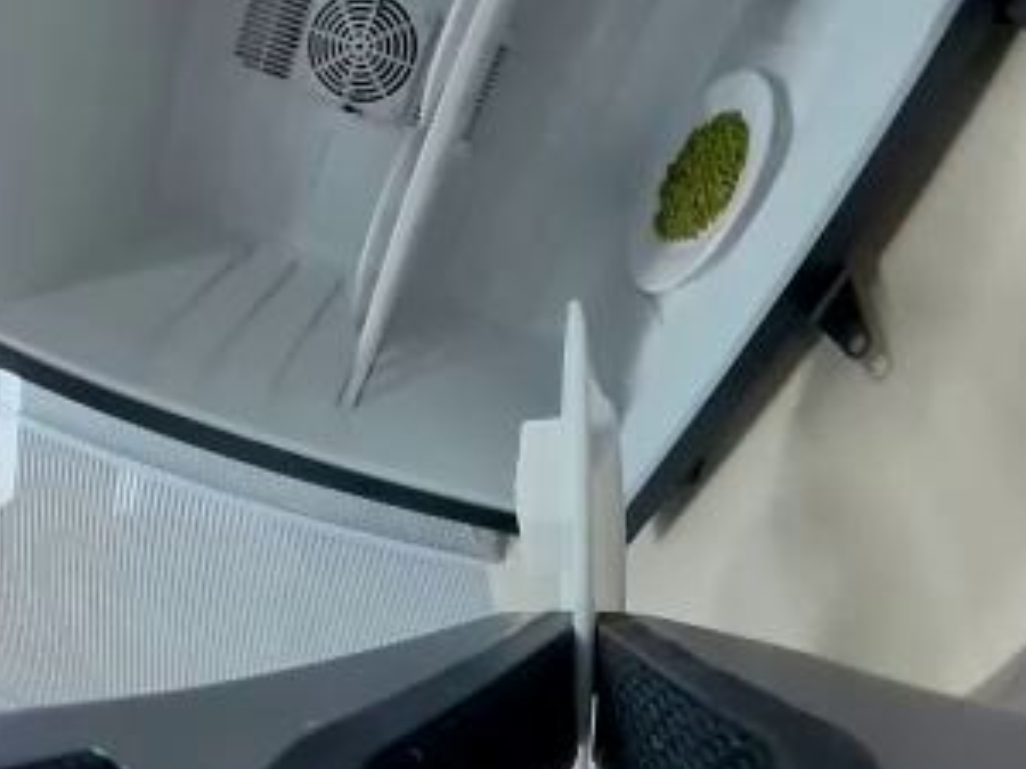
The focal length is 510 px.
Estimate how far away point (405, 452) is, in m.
0.291
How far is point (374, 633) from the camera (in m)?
1.336
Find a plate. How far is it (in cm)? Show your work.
Pixel: (661, 268)
Endpoints: (649, 292), (759, 72)
Span in pixels = √((759 − 649)² + (292 − 72)²) = 246 px
Real span ≈ 15.3 cm
Depth = focal length × real span ÷ span in pixels = 510 × 15.3 ÷ 246 = 31.7 cm
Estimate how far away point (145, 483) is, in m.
1.096
